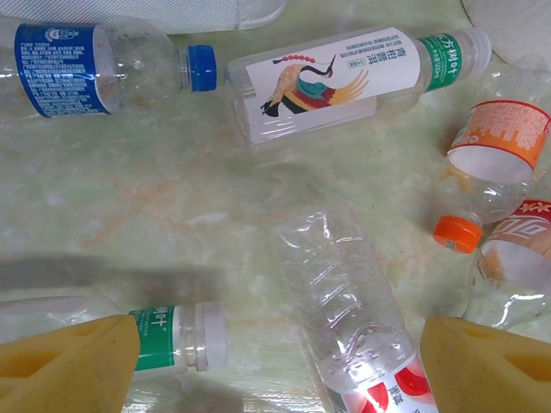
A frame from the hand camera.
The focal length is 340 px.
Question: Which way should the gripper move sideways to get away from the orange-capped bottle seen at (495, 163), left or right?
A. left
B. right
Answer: A

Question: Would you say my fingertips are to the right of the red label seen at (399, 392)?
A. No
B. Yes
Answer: A

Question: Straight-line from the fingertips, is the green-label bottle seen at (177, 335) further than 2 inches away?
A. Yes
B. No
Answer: A

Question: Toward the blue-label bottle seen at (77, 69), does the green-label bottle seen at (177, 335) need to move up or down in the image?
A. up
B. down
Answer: A

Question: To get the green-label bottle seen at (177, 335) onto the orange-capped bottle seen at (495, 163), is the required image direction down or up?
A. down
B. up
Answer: B

